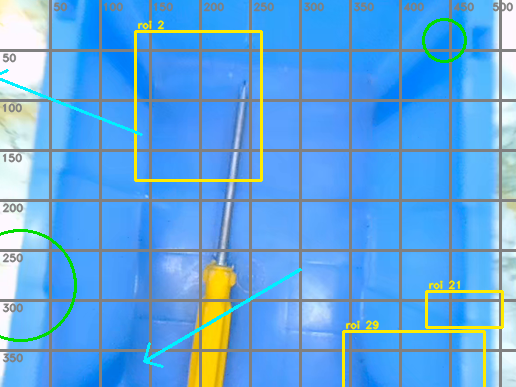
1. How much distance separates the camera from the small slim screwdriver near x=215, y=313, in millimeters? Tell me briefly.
About 238 millimetres.
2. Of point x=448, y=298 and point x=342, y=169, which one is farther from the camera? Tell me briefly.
I think point x=342, y=169.
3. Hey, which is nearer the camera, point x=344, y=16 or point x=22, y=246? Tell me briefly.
The closer one is point x=22, y=246.
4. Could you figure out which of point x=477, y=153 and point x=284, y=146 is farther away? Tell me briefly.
Point x=284, y=146 sits farther back.
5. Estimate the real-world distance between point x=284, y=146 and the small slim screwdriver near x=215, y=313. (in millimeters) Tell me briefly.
The distance is about 93 millimetres.
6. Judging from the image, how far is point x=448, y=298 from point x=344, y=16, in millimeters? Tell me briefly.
The distance is about 120 millimetres.
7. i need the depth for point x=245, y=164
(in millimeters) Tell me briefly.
Depth: 262 millimetres.
